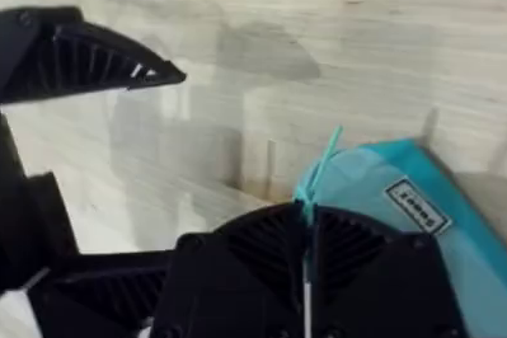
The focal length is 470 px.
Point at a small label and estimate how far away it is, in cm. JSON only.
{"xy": [403, 192], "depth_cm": 24.2}
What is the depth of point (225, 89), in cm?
36.2
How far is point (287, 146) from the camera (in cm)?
33.4
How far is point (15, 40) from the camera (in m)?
0.196
